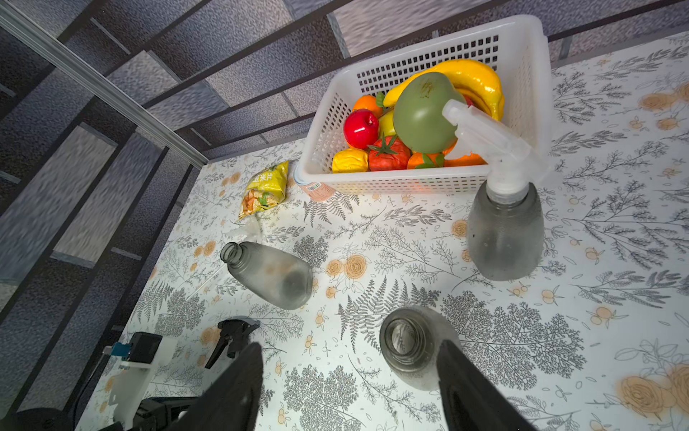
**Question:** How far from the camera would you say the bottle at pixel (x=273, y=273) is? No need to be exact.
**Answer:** Depth: 35 centimeters.

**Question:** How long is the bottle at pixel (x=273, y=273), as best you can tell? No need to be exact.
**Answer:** Estimated 16 centimeters.

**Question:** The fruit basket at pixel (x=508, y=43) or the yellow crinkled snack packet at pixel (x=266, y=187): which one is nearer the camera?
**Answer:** The fruit basket, by the look of it.

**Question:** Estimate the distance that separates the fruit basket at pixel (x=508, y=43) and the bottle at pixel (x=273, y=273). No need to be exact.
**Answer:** approx 48 centimeters

